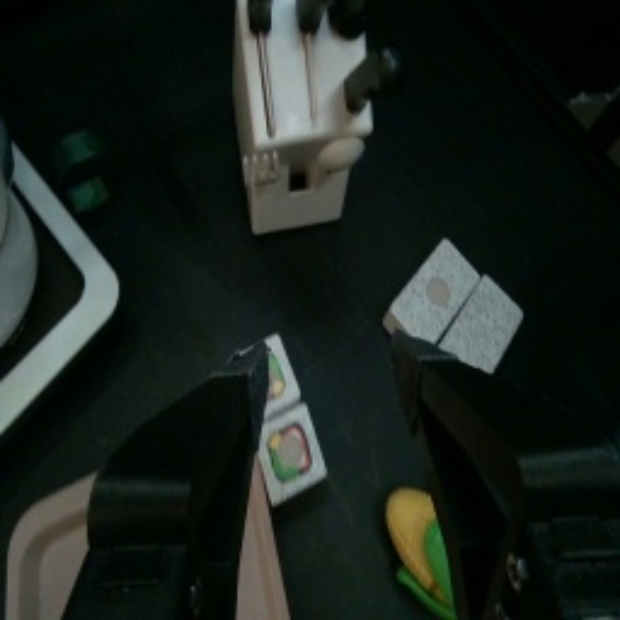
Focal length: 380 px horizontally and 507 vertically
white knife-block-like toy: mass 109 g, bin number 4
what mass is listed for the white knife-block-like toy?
Its listed mass is 109 g.
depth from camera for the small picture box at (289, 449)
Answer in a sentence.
The range from the camera to the small picture box at (289, 449) is 23.9 cm.
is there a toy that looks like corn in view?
Yes, there's a yellow and green one that looks like corn.
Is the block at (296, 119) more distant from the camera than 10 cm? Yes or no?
yes
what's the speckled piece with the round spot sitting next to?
It's right next to another speckled grey-white piece.
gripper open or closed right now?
Open.
